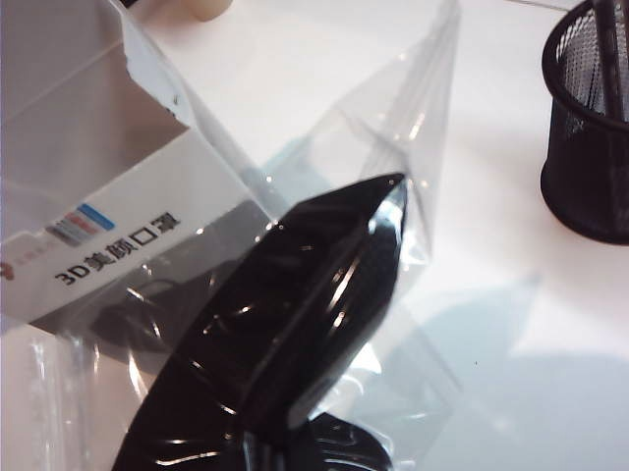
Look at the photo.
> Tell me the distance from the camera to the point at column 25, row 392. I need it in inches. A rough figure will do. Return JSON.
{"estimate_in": 14}
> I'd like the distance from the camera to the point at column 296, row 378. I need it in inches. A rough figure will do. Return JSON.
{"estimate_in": 4}
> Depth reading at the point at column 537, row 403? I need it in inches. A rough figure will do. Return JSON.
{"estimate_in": 9}
